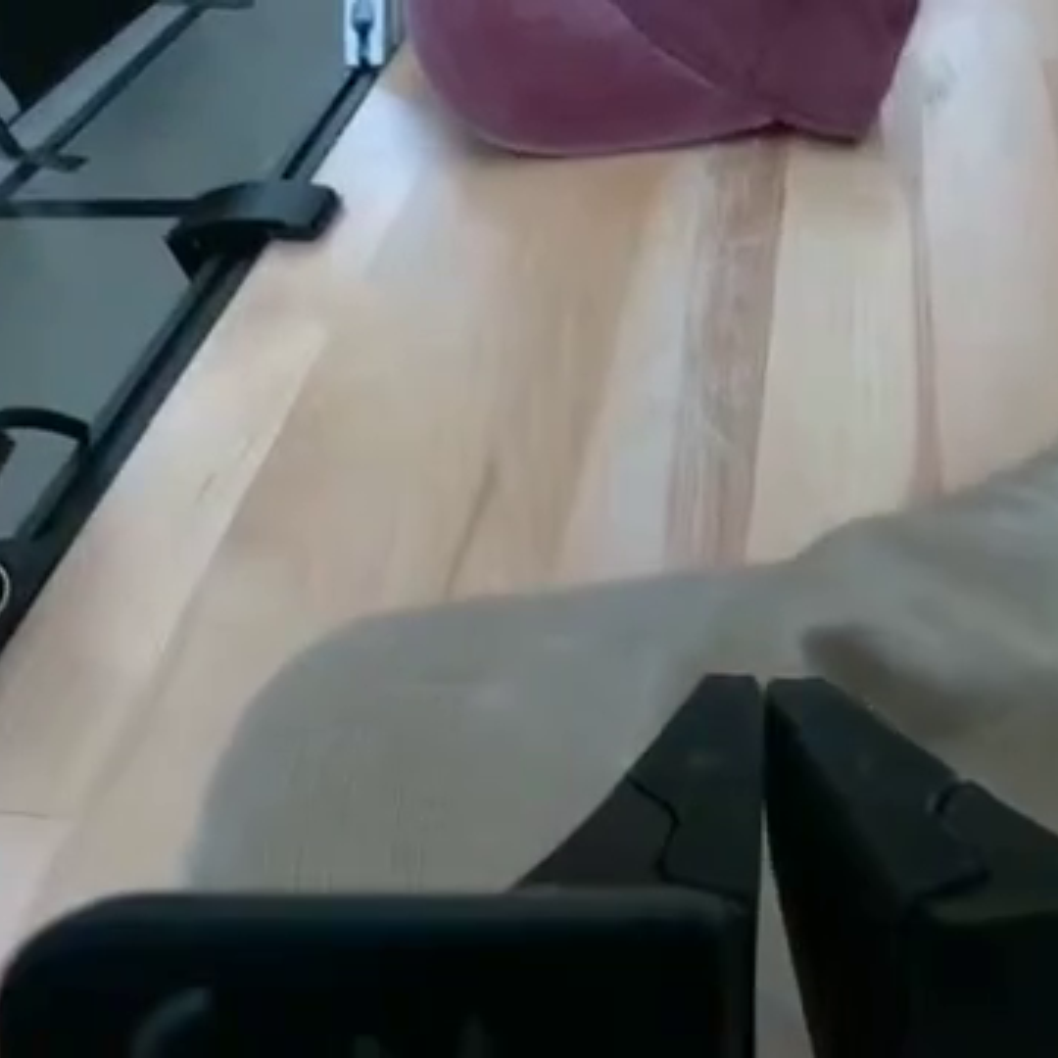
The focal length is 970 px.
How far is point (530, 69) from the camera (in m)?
0.353
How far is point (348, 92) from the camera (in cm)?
42.0
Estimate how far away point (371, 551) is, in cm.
24.9
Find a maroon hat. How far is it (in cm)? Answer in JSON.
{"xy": [574, 74], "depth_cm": 35.1}
